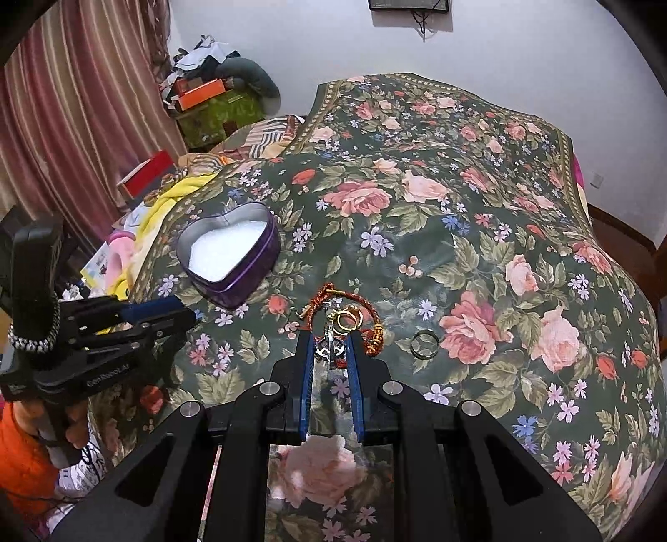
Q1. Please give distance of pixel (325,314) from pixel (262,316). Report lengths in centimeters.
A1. approximately 5.0 cm

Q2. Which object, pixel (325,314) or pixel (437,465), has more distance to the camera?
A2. pixel (325,314)

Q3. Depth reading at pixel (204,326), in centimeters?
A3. approximately 19.2 cm

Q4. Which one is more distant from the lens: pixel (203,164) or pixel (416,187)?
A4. pixel (203,164)

